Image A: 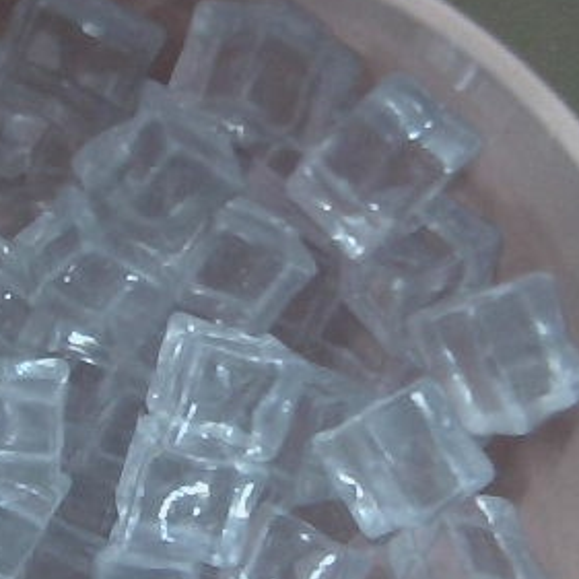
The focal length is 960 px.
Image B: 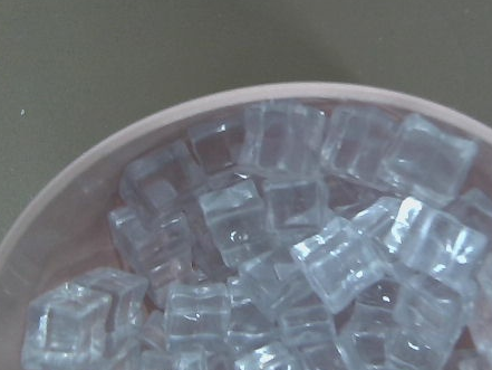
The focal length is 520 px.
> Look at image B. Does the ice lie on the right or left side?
Right
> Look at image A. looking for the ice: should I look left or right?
Right
